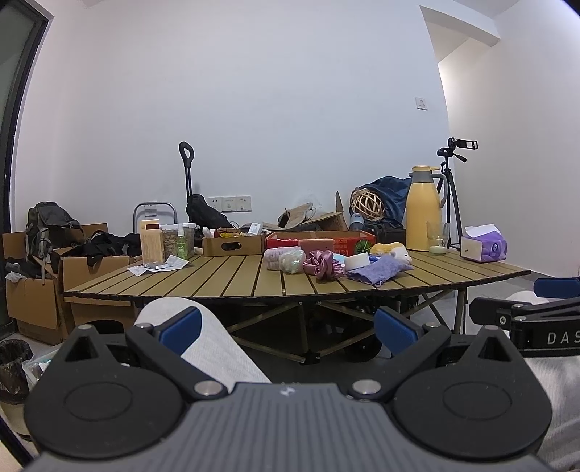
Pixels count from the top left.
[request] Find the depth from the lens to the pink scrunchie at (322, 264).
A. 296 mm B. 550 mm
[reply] B
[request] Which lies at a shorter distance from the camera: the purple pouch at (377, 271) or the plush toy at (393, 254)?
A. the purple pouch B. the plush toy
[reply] A
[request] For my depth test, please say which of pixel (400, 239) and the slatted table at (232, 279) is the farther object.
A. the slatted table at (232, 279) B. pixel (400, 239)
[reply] B
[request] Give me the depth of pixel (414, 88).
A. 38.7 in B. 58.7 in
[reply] B
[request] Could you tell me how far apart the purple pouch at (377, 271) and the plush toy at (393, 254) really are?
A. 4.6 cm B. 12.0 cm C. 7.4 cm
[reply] B
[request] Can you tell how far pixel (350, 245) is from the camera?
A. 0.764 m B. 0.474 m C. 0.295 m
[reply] A
